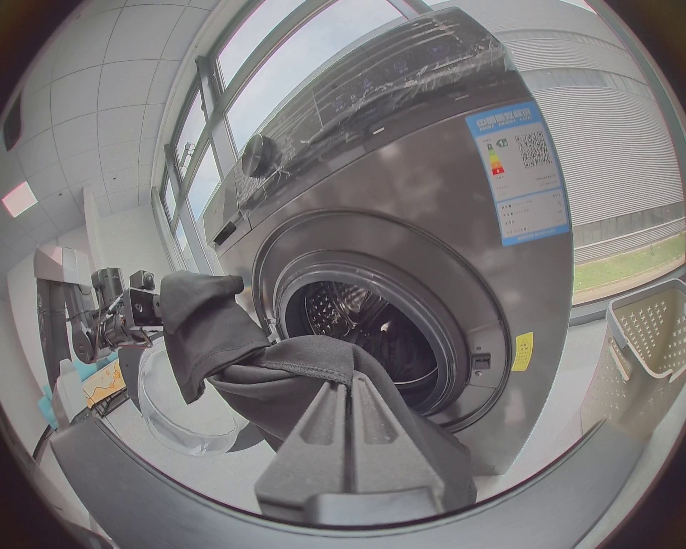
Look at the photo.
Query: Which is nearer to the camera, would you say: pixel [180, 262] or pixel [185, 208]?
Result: Pixel [185, 208], it seems.
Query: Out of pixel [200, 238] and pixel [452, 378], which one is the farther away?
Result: Pixel [200, 238].
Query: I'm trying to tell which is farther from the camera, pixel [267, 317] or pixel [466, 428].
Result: It would be pixel [267, 317].
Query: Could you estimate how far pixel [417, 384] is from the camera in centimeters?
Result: It's roughly 30.9 centimeters from the lens.
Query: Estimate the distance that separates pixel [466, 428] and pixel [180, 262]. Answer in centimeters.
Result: Estimated: 393.4 centimeters.
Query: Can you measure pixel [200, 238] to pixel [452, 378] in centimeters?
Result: My estimate is 271.9 centimeters.
